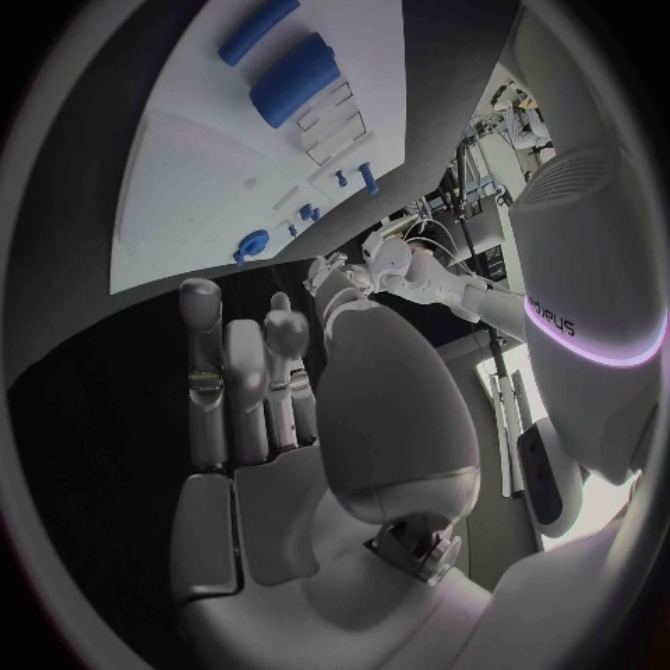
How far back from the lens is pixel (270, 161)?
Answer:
17.2 cm
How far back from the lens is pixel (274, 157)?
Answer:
16.9 cm
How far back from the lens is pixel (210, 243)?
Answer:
24.0 cm
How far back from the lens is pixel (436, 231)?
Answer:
132.5 cm
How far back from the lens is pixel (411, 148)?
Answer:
27.4 cm
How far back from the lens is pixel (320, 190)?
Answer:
28.2 cm
